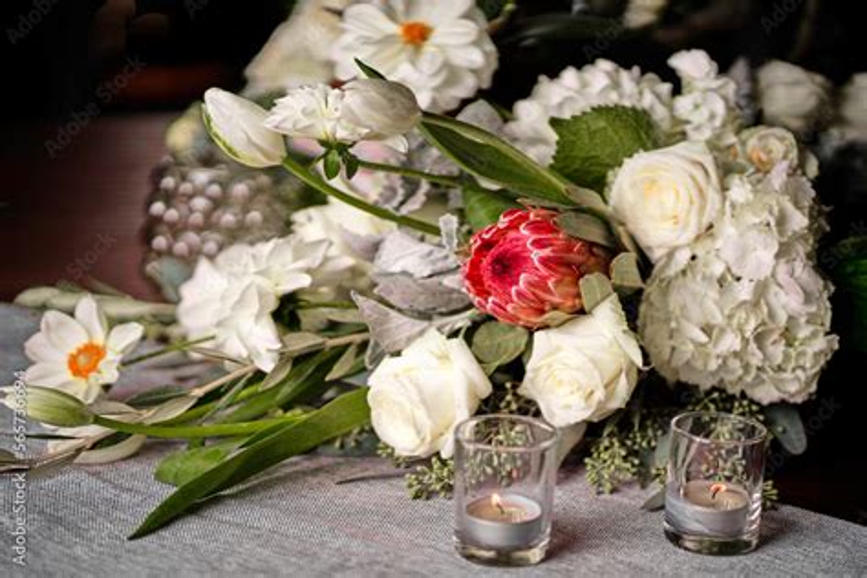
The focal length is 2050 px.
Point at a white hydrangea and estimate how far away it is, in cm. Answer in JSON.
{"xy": [745, 297], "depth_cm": 101.0}
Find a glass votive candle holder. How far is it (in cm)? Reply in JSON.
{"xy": [503, 489], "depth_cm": 94.1}
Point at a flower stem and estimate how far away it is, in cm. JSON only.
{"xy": [196, 428], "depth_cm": 102.1}
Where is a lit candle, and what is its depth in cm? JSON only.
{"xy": [708, 509], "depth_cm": 94.9}
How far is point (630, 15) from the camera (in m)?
1.295
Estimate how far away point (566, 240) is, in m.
0.999
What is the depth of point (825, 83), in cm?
124.3
